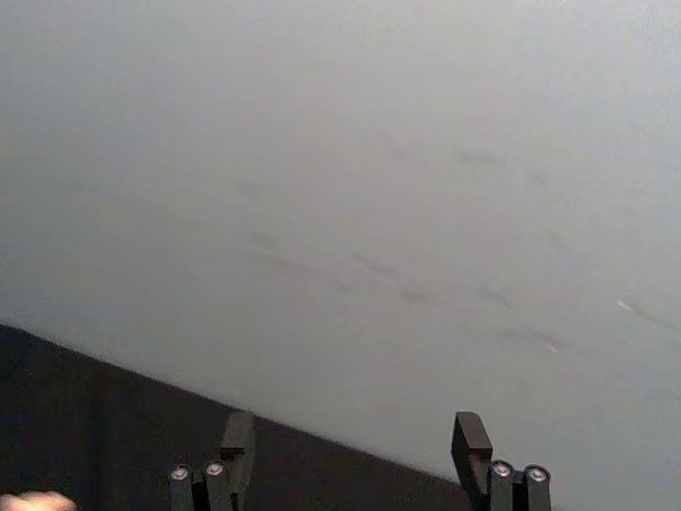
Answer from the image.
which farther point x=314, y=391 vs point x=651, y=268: point x=314, y=391
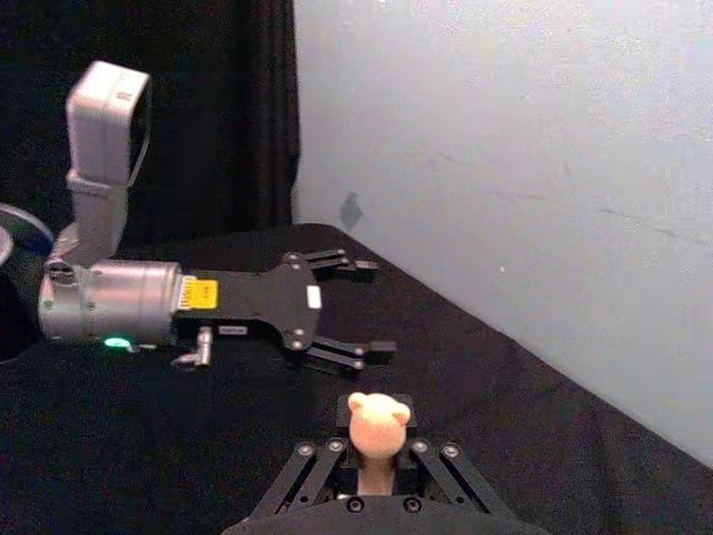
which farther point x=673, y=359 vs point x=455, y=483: point x=673, y=359
